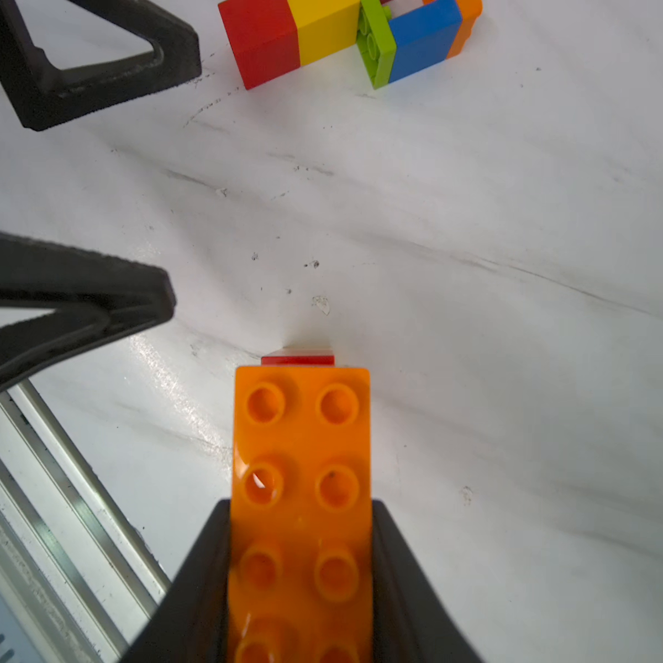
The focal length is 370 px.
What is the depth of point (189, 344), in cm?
23.8
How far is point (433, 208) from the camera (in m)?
0.23
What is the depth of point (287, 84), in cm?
24.0
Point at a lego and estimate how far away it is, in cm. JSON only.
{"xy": [301, 574], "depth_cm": 7.5}
